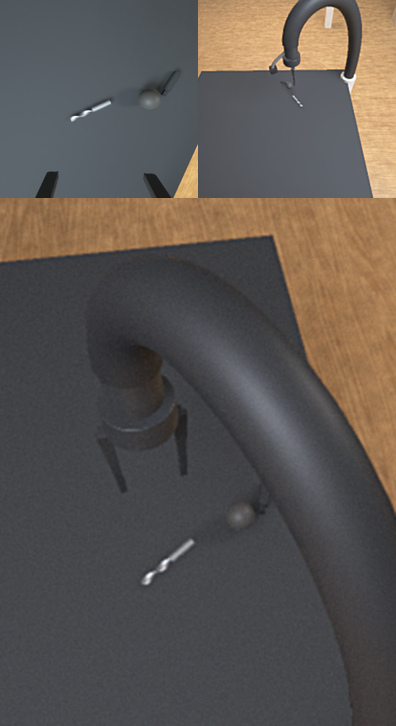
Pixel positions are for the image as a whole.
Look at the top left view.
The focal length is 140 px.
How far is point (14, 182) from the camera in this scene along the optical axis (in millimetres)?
310

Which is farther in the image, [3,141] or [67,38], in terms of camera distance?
[3,141]

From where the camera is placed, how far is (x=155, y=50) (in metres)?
0.265

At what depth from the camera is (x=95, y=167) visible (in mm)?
322

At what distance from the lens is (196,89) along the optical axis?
0.295 meters

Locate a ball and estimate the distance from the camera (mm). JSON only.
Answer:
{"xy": [149, 98], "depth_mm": 249}

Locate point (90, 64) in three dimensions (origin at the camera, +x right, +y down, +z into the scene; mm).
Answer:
(-17, -66, 258)

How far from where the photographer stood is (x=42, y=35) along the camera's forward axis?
0.235 m

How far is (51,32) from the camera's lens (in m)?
0.236

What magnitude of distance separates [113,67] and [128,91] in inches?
2.26

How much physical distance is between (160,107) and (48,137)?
0.249 m

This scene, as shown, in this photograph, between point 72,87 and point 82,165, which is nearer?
point 72,87

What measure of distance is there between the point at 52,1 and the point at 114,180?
1.314 feet

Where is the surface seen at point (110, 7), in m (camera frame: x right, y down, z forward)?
(0.019, -0.159, 0.236)

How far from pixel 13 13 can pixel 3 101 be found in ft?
0.537

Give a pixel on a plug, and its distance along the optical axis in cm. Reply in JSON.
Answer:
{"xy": [171, 83], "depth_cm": 27.5}

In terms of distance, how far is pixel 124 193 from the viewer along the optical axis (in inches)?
13.84

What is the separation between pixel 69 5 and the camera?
0.228m
